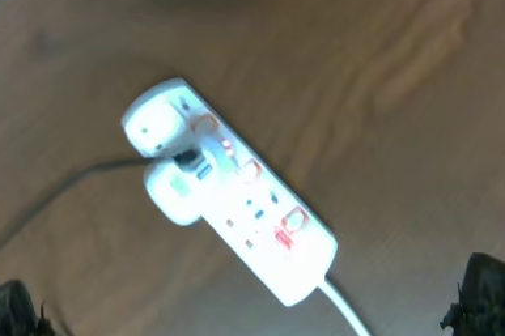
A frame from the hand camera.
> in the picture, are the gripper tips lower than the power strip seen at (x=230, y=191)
Yes.
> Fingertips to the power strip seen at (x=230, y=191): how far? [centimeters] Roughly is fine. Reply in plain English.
Right now, the power strip seen at (x=230, y=191) is 25 cm from the gripper tips.
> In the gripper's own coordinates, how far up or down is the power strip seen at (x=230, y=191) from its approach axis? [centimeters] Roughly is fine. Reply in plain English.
In the gripper frame, the vertical correction needed to align with the power strip seen at (x=230, y=191) is 10 cm down.
